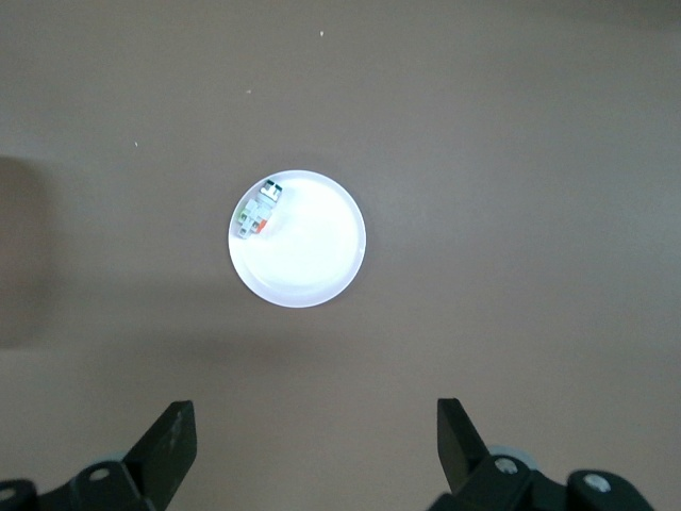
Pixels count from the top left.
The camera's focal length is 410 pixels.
left/right + up/down from the tool axis to the plate at [299, 263]
Roughly 4.5 cm left and 0.4 cm up.
Depth reading at the plate at [299, 263]?
Approximately 57.0 cm.
